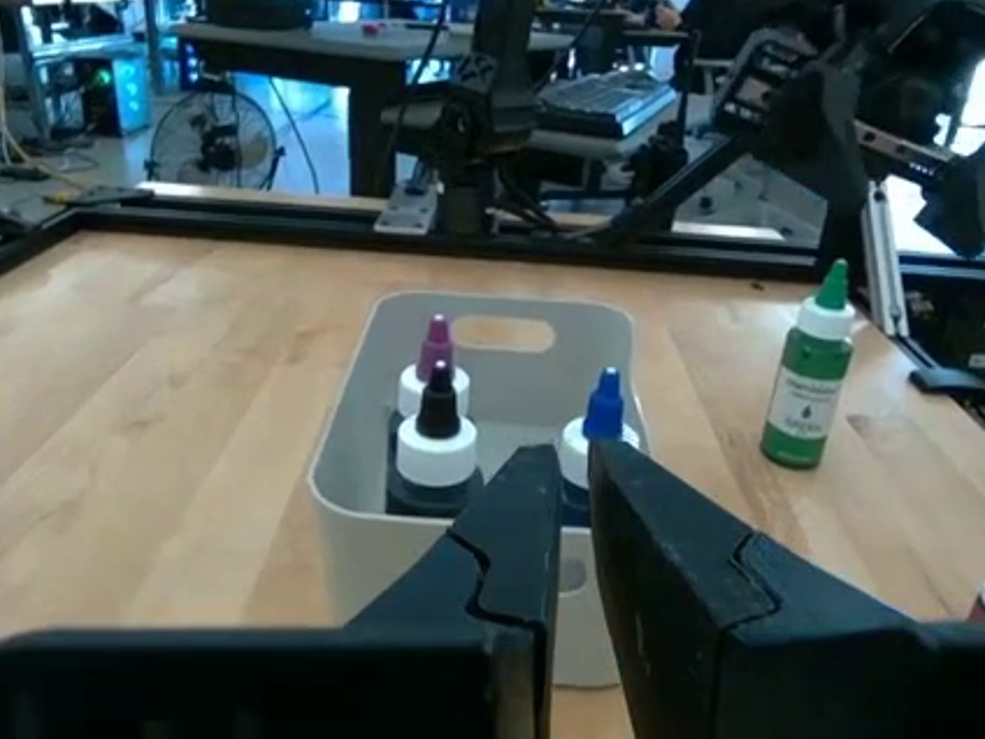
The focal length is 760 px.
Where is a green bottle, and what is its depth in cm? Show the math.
Pixel: (821, 347)
Edges: (789, 464), (840, 262)
Apparent size = √((840 - 789)² + (464 - 262)²) = 208 px
True size ≈ 11.9 cm
Distance from the camera = focal length × true size / apparent size = 760 × 11.9 / 208 = 43.5 cm
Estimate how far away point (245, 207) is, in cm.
76.7
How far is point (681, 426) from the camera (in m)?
0.470
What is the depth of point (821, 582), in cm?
6.5
